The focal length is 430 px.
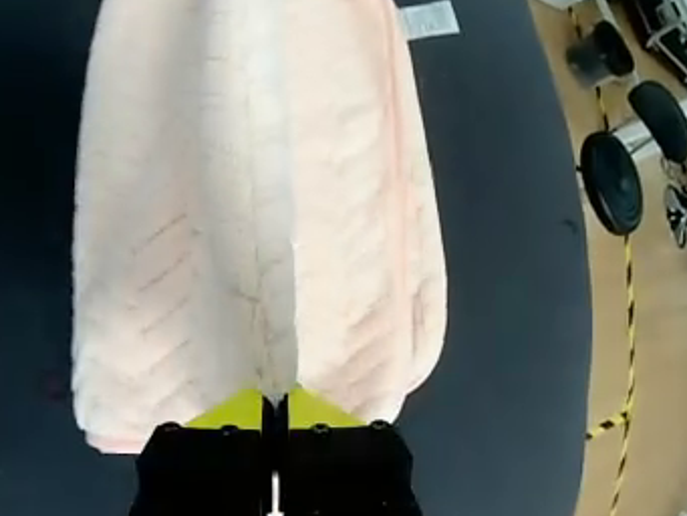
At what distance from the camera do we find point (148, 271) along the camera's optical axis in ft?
0.52

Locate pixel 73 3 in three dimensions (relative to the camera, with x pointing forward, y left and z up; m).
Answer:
(0.212, 0.182, 0.179)

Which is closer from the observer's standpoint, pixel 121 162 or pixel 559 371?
pixel 121 162

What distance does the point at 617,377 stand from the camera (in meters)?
1.41

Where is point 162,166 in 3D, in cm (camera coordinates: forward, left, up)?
(16.0, 7.4, 3.8)

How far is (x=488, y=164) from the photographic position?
0.31 m

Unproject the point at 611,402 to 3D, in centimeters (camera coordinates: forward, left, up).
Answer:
(138.1, -109.0, -57.3)

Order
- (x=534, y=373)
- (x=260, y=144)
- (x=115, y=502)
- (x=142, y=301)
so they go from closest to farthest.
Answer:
(x=260, y=144), (x=142, y=301), (x=115, y=502), (x=534, y=373)

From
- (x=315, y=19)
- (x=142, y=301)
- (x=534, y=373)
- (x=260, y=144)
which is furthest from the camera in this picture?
(x=534, y=373)

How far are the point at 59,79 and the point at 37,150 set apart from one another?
5.0cm

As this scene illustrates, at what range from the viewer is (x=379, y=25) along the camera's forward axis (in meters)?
0.27

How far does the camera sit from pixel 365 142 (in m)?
0.25

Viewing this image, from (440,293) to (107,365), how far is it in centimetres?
19.0

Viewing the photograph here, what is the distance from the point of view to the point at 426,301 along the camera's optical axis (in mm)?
253

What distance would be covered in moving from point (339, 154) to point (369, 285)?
0.08 meters

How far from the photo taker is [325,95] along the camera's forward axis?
0.800ft

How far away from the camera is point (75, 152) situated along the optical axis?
0.20m

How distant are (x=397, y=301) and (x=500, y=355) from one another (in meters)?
0.11

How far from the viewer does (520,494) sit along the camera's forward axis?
0.28 metres

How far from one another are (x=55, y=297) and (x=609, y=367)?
175.8 centimetres

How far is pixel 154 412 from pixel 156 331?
1.34 inches
